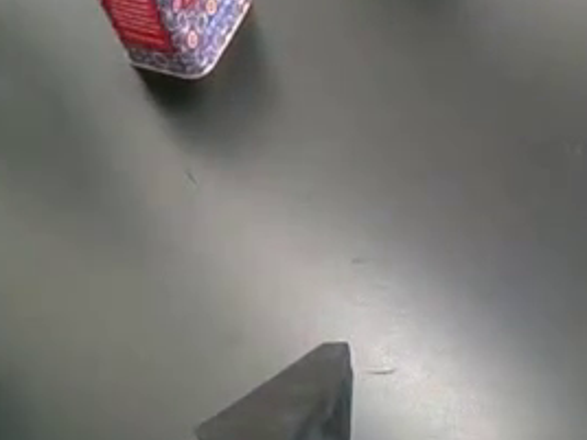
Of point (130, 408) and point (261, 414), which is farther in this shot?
point (130, 408)

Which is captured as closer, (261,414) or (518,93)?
(261,414)

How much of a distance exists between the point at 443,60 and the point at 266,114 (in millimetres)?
96

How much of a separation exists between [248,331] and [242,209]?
6.1cm

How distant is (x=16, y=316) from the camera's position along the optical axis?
0.331 meters

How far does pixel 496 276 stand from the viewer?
30.2cm

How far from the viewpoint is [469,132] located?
34.3cm

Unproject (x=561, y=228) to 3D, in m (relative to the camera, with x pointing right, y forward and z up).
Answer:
(0.122, 0.308, -0.004)

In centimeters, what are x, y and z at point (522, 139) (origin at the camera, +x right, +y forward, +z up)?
(11.2, 33.7, 4.0)

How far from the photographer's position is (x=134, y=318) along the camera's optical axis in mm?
321

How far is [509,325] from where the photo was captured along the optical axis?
290 mm

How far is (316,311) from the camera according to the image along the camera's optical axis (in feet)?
1.009

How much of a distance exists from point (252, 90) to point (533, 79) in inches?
5.63

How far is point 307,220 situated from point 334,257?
0.023 metres

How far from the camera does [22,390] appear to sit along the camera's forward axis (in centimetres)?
31.2

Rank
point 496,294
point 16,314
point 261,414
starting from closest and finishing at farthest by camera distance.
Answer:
1. point 261,414
2. point 496,294
3. point 16,314

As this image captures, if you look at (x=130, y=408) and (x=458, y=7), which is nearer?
(x=130, y=408)

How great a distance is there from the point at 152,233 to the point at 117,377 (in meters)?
0.068

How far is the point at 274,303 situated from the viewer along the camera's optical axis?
31.3 cm

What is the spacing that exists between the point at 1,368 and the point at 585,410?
0.787ft

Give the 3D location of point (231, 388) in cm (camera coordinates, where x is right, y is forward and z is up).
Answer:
(-2.4, 29.7, -6.9)

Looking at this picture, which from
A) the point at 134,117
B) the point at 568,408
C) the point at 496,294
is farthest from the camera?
the point at 134,117

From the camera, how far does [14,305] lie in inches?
13.12
